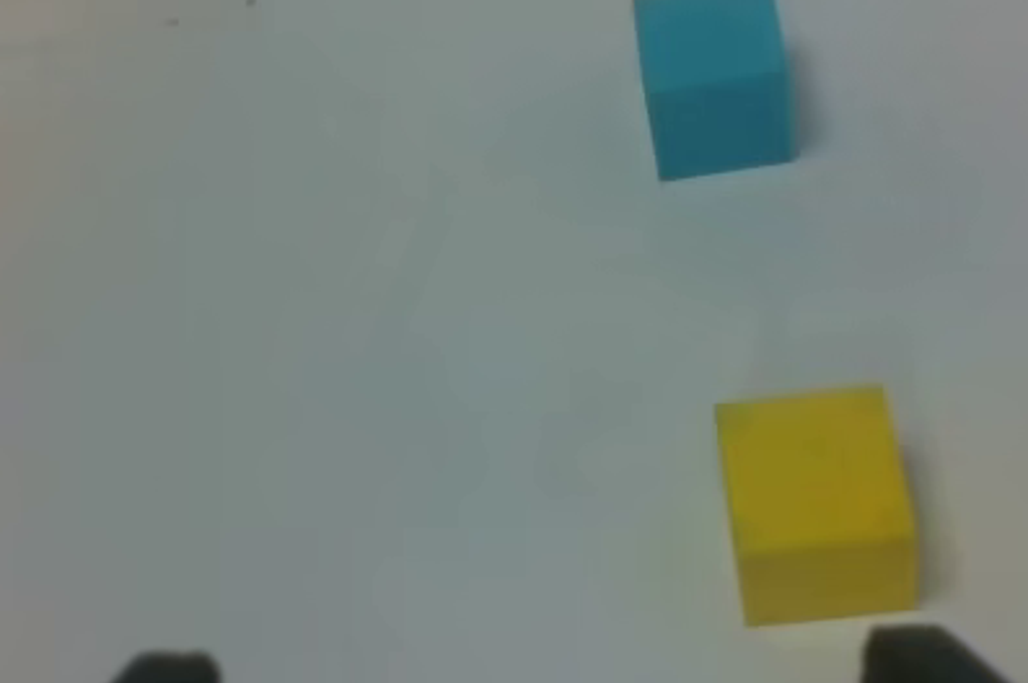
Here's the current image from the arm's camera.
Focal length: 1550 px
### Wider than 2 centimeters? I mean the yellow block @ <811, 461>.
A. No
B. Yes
B.

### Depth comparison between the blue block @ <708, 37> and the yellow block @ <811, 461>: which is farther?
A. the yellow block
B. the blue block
B.

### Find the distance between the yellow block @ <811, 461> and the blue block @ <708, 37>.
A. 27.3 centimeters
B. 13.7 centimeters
B.

